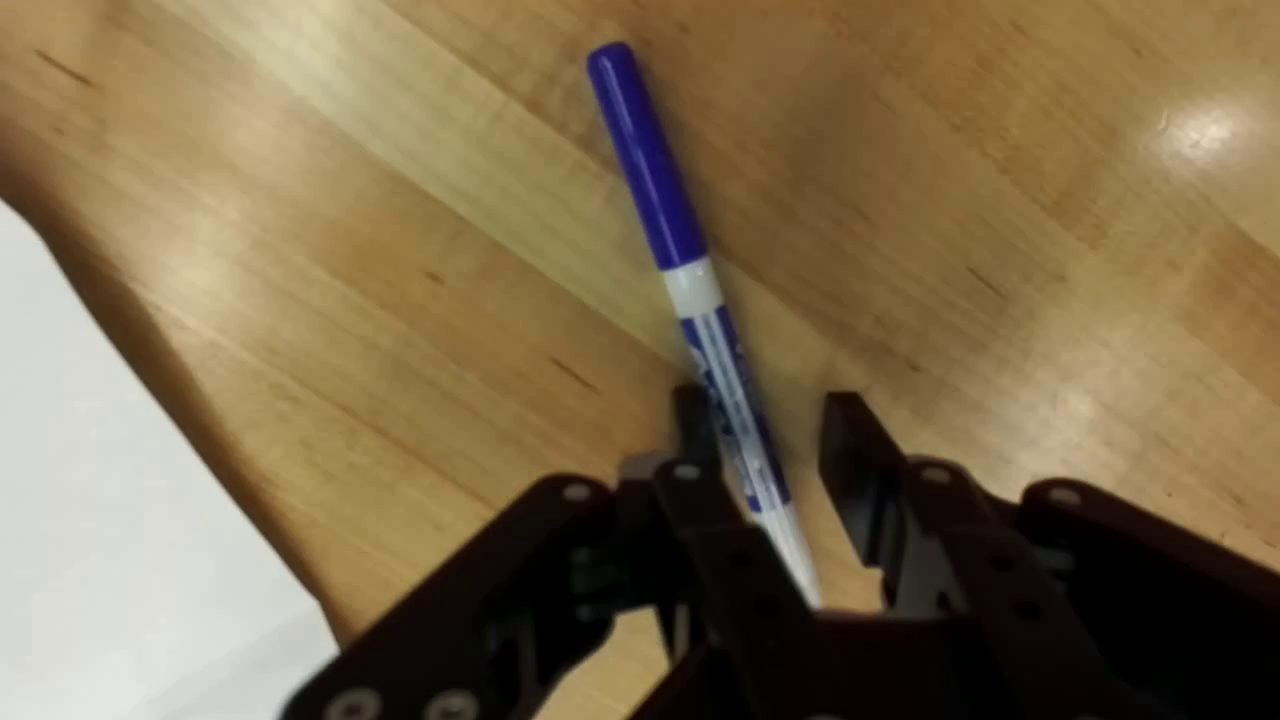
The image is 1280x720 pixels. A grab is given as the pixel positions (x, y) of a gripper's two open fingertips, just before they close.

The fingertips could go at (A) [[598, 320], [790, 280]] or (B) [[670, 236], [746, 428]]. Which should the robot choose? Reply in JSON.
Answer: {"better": "A", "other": "too_narrow"}

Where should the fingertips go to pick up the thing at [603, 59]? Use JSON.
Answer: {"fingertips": [[634, 345], [771, 290]]}

